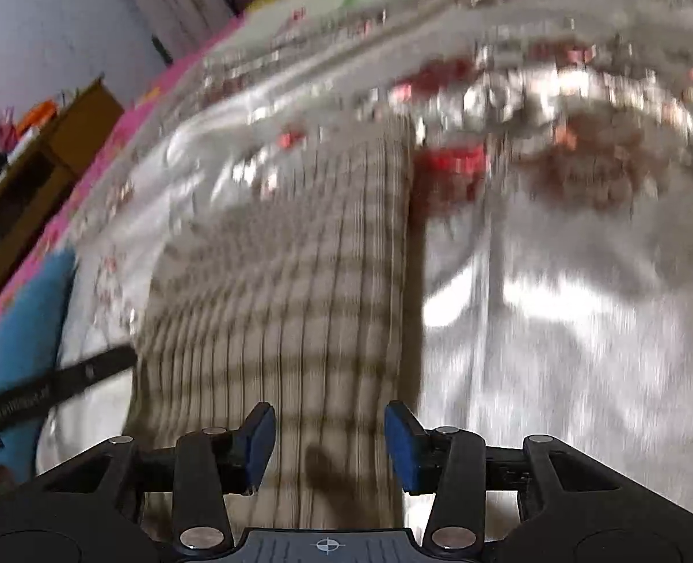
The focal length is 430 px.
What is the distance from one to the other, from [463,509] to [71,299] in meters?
0.523

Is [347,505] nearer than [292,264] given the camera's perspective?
Yes

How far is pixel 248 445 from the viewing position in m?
0.092

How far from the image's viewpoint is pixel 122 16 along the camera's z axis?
1835 millimetres

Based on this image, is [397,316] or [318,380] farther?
[397,316]

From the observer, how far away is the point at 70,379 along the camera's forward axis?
0.549 ft

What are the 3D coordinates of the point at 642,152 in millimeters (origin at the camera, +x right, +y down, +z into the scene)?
(197, -89, 227)

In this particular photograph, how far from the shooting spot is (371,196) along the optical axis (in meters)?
0.257

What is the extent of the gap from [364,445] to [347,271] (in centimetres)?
9.3

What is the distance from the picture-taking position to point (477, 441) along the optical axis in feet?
0.285

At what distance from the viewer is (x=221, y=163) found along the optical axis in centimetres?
45.7

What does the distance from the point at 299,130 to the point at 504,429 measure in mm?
361

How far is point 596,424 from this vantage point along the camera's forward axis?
0.518ft

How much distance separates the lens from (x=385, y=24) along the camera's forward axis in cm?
54.1

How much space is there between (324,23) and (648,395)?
810mm

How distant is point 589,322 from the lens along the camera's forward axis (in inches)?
7.34

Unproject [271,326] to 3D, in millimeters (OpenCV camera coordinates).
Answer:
(-39, 23, 218)

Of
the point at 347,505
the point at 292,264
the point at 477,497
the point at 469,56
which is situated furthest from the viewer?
the point at 469,56

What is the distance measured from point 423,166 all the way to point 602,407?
0.211 meters

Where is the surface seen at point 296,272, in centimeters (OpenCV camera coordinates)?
(-2.8, -0.5, 23.8)

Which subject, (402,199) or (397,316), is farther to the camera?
(402,199)

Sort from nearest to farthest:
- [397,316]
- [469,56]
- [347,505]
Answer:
[347,505]
[397,316]
[469,56]

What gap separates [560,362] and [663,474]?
7.4 cm
